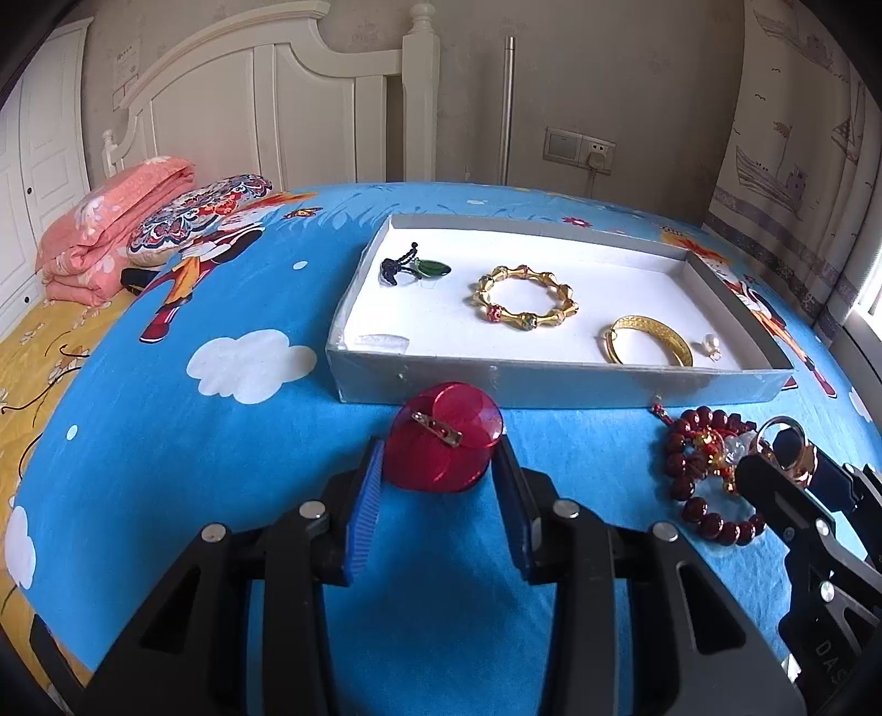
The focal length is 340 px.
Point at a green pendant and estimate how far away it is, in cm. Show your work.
Pixel: (430, 269)
Opposite edges: (414, 267), (450, 271)
Size in the image = √((450 − 414)² + (271 − 267)²) = 36 px
Actual size ≈ 2.7 cm
Distance = focal length × actual size ÷ size in the image = 340 × 2.7 ÷ 36 = 25.5 cm
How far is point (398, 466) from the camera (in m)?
0.11
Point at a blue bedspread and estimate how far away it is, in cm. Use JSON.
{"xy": [179, 443], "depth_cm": 13.1}
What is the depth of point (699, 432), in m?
0.12
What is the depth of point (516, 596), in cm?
9.6
